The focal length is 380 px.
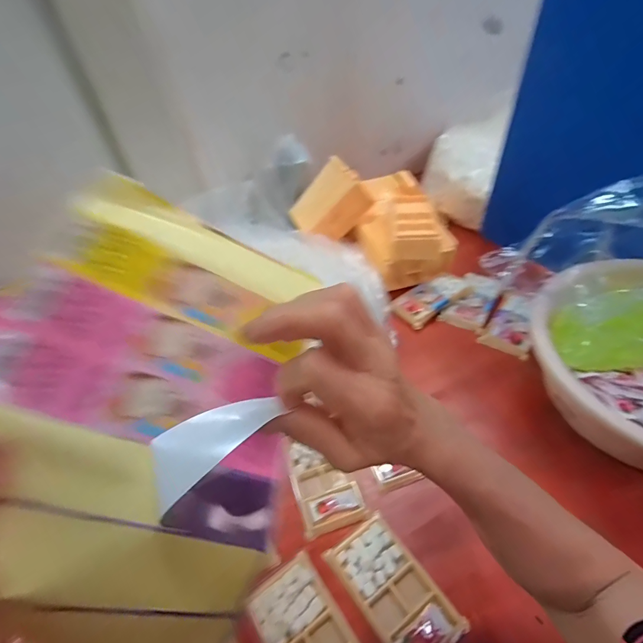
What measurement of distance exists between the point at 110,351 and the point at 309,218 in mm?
566

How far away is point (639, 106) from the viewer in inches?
17.81

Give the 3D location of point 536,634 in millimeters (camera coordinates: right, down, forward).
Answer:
(200, 291, 330)

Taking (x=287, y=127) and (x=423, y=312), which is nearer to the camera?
(x=423, y=312)

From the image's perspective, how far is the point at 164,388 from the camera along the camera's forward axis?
233 mm

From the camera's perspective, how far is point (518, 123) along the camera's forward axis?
634 millimetres

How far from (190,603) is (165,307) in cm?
17.2

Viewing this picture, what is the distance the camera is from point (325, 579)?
391 millimetres

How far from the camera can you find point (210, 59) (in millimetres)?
748

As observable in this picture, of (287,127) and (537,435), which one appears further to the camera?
(287,127)

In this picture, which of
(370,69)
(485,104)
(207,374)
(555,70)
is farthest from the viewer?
(485,104)

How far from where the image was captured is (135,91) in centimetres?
61.5

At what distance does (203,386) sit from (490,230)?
0.712m

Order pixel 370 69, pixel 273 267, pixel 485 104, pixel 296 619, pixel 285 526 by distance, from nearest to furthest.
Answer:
pixel 273 267, pixel 296 619, pixel 285 526, pixel 370 69, pixel 485 104

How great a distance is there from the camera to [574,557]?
25.2 cm

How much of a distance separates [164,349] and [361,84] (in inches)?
33.22

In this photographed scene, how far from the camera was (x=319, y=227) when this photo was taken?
72.6 centimetres

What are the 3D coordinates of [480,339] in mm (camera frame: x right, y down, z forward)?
(259, 31, 611)

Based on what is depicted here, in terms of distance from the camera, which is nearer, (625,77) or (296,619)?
(296,619)

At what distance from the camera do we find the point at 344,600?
1.243ft

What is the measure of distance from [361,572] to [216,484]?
0.258 metres

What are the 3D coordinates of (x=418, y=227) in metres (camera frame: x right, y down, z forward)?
(0.166, -0.158, 0.658)

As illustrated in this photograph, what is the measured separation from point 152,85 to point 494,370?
69.4 centimetres
